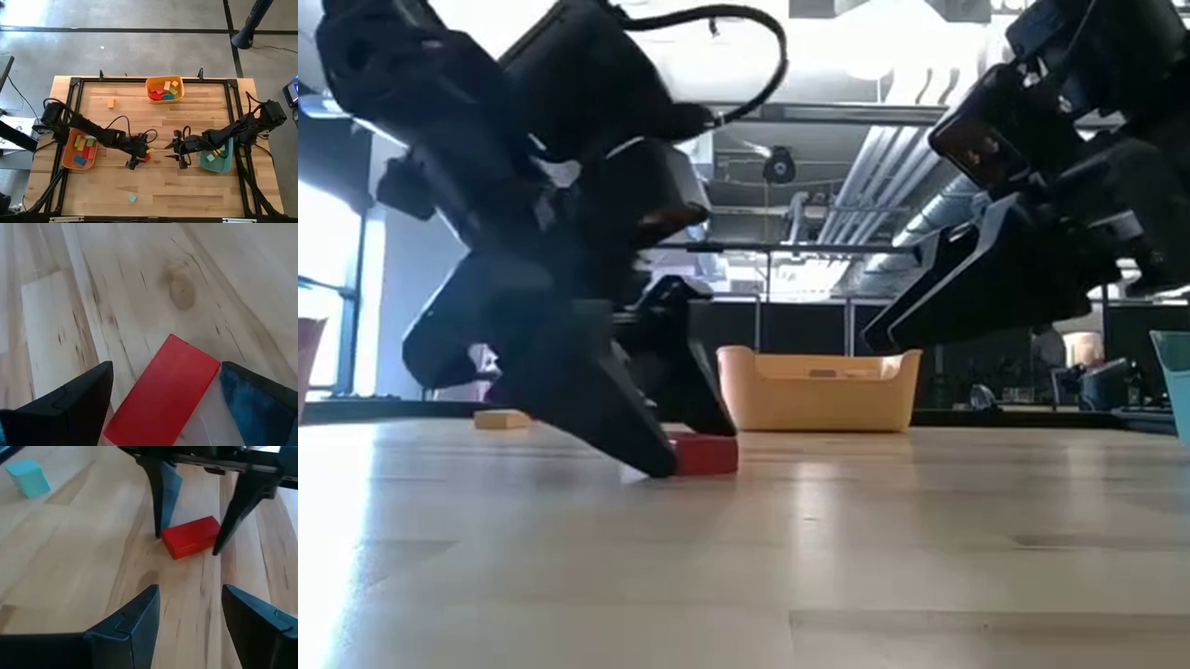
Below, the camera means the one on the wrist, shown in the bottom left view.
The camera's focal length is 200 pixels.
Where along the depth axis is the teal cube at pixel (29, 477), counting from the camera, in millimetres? Maybe 230mm.
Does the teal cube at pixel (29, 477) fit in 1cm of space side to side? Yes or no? no
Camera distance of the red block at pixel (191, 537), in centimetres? The camera is 20cm from the red block at pixel (191, 537).
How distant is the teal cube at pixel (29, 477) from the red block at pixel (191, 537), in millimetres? About 199mm.
